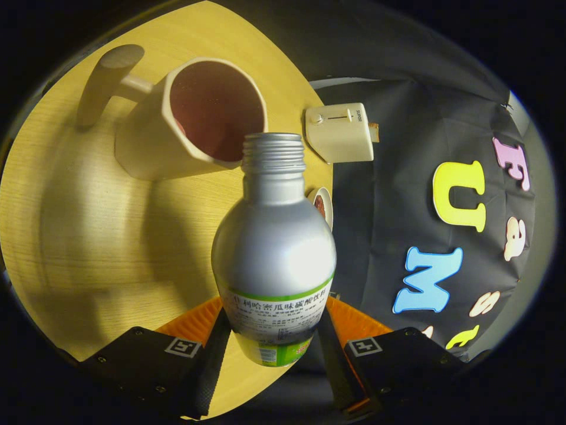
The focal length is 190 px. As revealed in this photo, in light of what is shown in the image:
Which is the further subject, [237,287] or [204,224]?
[204,224]

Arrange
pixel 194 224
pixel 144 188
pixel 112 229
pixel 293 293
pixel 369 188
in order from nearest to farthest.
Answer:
pixel 293 293 < pixel 112 229 < pixel 144 188 < pixel 194 224 < pixel 369 188

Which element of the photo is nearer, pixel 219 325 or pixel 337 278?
pixel 219 325

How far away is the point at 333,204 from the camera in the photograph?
74.8cm

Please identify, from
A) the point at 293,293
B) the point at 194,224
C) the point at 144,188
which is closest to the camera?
the point at 293,293

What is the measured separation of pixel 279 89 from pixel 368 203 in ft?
1.799

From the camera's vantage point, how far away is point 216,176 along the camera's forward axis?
27.2 cm

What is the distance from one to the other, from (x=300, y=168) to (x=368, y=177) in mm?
712

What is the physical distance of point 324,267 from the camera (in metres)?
0.082

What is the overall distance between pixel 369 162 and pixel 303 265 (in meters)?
0.757

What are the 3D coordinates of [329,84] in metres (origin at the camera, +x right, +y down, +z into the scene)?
(0.255, -0.797, 0.797)

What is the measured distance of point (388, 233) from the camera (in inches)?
25.57

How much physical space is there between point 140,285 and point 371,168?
0.801 meters

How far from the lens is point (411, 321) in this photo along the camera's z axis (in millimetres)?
545

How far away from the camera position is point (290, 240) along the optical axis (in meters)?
0.075

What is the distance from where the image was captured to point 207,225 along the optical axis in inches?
10.12

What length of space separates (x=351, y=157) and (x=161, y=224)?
0.552 m

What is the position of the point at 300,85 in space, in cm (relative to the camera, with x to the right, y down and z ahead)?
(6.4, -48.8, 50.8)

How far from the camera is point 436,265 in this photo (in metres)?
0.545

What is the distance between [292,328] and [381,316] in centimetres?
78.1

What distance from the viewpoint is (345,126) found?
438mm

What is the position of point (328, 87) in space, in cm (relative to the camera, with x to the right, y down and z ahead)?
(24.3, -76.5, 79.5)

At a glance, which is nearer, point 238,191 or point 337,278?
point 238,191
